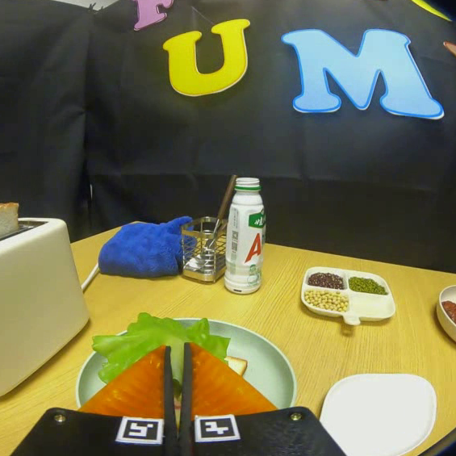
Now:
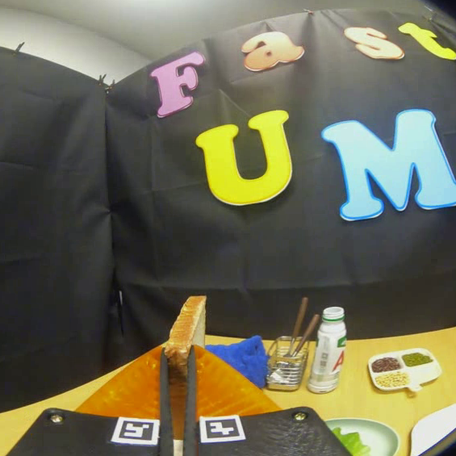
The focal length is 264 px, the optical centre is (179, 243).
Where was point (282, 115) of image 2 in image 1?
[244, 23]
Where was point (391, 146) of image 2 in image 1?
[355, 53]
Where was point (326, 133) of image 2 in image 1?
[286, 37]
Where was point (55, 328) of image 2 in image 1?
hidden
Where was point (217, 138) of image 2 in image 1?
[181, 42]
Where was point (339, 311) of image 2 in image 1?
[254, 180]
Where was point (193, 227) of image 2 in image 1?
[152, 120]
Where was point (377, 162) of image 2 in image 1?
[338, 64]
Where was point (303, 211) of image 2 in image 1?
[256, 103]
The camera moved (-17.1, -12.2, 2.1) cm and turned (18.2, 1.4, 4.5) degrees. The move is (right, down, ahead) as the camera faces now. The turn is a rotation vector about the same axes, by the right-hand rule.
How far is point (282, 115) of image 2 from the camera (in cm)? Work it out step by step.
In image 1: (244, 23)
Lens distortion: too large to triangulate
Depth ≈ 62.1 cm
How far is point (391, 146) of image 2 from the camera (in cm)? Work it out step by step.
In image 1: (355, 53)
Lens distortion: too large to triangulate
Depth ≈ 44.9 cm
